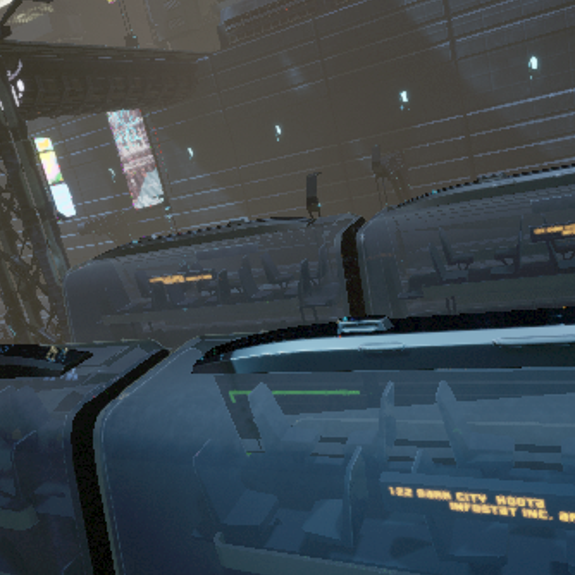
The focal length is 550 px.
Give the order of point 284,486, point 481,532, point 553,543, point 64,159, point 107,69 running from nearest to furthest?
point 481,532 < point 553,543 < point 284,486 < point 107,69 < point 64,159

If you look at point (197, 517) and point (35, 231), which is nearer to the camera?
point (197, 517)

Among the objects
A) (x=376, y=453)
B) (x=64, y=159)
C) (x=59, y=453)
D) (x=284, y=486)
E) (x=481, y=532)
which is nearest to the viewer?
(x=481, y=532)

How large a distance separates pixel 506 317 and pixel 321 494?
119 inches

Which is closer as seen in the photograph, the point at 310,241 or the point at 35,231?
the point at 35,231

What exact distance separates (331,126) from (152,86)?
9.12 meters

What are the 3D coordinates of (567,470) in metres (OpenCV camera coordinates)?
(2.51, 1.65, 5.17)

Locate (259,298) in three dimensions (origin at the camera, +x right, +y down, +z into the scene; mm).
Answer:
(-662, 248, 12399)

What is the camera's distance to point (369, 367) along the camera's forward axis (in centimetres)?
479

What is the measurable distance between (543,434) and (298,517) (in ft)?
8.78

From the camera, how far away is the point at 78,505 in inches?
226

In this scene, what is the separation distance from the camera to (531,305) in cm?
1223

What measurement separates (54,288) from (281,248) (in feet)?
46.3

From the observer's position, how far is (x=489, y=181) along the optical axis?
10353 mm

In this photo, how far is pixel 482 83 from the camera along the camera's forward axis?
24615mm

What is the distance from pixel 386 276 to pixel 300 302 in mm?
1971

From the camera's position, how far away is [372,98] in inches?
1047

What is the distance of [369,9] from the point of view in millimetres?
25114

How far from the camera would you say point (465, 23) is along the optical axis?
78.3 ft

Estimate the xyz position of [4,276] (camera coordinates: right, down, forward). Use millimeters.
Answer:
(-11163, -440, 21087)

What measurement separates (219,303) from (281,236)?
18464mm

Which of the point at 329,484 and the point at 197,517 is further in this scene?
the point at 197,517

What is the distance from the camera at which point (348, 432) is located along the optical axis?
22.3 ft
